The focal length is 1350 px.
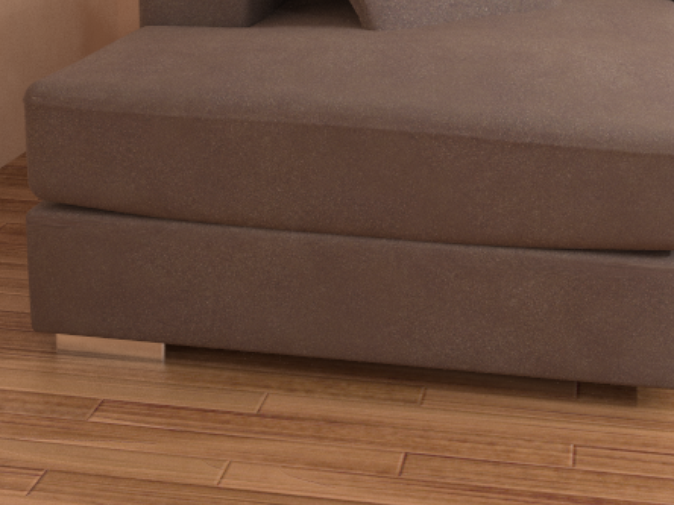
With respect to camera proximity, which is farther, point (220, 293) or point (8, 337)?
point (8, 337)

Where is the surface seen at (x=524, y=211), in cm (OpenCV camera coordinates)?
(33, -7, 239)

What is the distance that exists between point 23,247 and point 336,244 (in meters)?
1.07

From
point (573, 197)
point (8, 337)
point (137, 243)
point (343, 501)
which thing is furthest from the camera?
point (8, 337)

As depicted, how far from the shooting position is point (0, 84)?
379 cm

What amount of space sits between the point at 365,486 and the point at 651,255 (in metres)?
0.66

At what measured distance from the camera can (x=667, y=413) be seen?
8.15 ft

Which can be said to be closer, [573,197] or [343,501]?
[343,501]

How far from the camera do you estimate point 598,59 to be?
8.74ft

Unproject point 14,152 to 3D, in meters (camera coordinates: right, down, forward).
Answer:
(-0.92, -0.29, 3.92)

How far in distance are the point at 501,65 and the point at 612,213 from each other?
1.30 ft

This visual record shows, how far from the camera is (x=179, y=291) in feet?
8.47

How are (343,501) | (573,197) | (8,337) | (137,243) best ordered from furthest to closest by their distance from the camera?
(8,337), (137,243), (573,197), (343,501)

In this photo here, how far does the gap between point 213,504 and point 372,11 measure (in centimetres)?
114

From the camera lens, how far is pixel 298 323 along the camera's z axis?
255cm

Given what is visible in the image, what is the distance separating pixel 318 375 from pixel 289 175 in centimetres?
42

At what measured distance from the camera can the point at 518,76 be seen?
2.52m

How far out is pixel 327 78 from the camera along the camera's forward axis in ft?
8.21

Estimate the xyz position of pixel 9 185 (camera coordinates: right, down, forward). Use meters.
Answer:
(-0.88, -0.18, 3.69)

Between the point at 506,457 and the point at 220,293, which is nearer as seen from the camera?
the point at 506,457

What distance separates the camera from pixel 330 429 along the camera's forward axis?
2421mm

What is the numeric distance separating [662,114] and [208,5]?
3.72ft

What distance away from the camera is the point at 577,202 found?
2.36 metres
